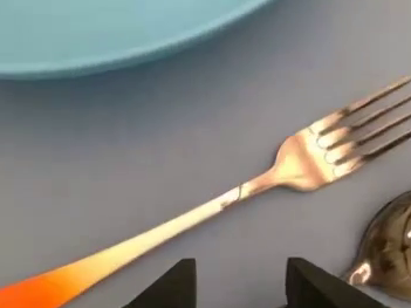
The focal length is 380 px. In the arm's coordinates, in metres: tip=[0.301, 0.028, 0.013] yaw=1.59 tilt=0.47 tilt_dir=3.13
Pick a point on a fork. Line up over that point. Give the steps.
Fork: pixel (199, 215)
Spot straight below the gripper: (233, 268)
Error right in the image ≈ -0.012 m
Error up in the image ≈ 0.018 m
Image right, in the arm's axes = (cos(yaw), sin(yaw)) = (cos(1.59), sin(1.59)) = (-0.019, 1.000)
Image up, in the arm's axes = (-sin(yaw), cos(yaw)) = (-1.000, -0.019)
Move = error right × image right + error up × image up = -0.012 × (-0.019, 1.000) + 0.018 × (-1.000, -0.019) = (-0.018, -0.012) m
Target = tip + move = (0.301, 0.028) + (-0.018, -0.012) = (0.283, 0.016) m
Distance to move = √((-0.018)² + (-0.012)²) = 0.022 m
Lined up already (within 0.02 m)? 0.022 ≥ 0.02, so no
